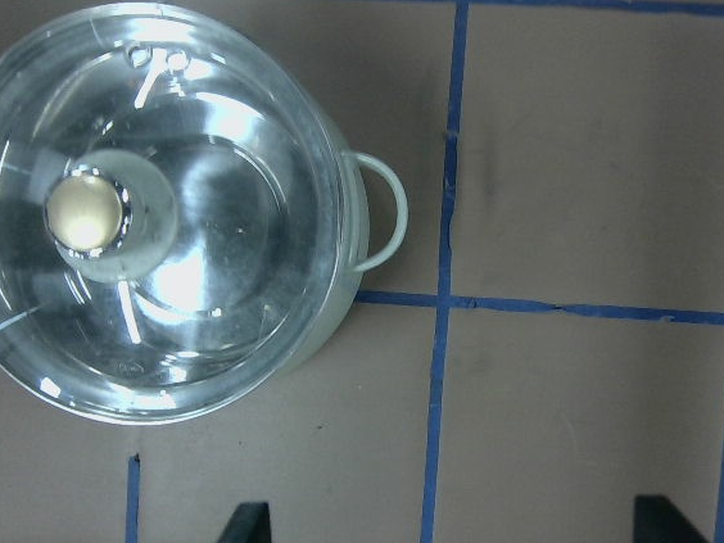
How far back from the lens is the lid at pixel (166, 206), in cm? -> 31.4 centimetres
Ignore everything else; how wide is the beige knob at pixel (84, 209), in cm? -> 3.7 centimetres
How far apart, point to point, are the beige knob at pixel (84, 209) and the lid at pixel (166, 206), in cm? -> 4.0 centimetres
